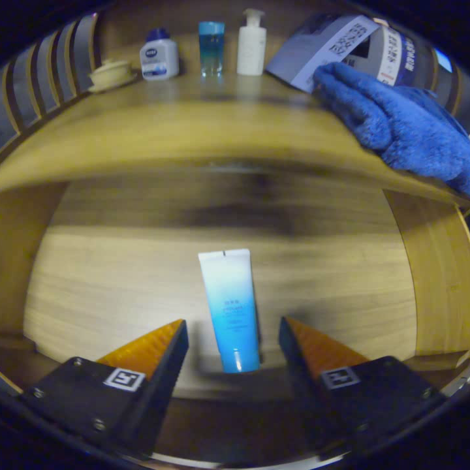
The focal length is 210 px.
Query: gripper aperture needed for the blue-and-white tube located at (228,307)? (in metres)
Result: 0.036 metres
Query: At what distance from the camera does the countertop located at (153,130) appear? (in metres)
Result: 0.131 metres
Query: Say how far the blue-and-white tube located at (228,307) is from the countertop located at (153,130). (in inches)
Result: 6.6 inches
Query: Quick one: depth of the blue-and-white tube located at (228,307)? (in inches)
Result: 6.3 inches
